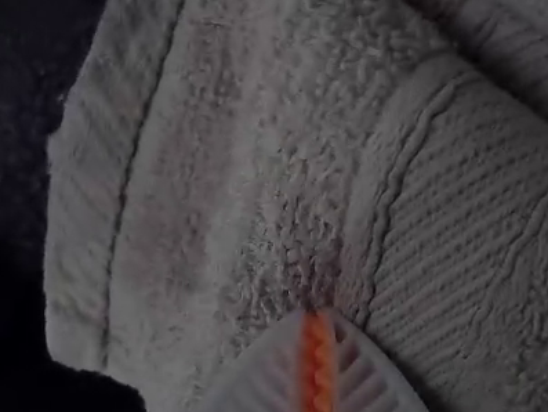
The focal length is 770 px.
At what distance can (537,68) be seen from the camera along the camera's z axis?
0.386ft

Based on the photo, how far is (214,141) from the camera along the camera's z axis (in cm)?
14.4

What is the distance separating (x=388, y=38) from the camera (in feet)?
0.40

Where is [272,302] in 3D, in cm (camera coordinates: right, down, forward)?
(0.0, 1.7, 13.7)

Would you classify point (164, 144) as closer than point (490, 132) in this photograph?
No

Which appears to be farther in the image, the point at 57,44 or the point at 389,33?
the point at 57,44

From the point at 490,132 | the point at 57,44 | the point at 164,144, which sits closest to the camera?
the point at 490,132

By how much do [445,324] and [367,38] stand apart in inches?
1.90

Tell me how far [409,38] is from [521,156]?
1.08 inches

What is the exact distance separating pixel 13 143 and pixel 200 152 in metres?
0.13

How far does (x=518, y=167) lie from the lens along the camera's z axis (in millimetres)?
114

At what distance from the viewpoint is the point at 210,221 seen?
0.479 feet

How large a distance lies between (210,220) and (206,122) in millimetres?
19

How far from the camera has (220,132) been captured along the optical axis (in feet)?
0.47

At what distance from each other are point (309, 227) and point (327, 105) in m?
0.02

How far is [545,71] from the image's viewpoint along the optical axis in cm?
11.7

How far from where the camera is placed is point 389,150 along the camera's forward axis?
0.400 ft

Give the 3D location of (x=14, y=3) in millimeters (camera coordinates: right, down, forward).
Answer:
(-104, -80, 279)

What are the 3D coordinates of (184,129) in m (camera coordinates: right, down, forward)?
(-0.018, -0.015, 0.148)

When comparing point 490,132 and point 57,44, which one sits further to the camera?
point 57,44

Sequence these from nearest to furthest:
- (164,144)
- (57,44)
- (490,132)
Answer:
1. (490,132)
2. (164,144)
3. (57,44)

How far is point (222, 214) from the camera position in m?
0.14

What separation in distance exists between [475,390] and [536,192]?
0.108 ft
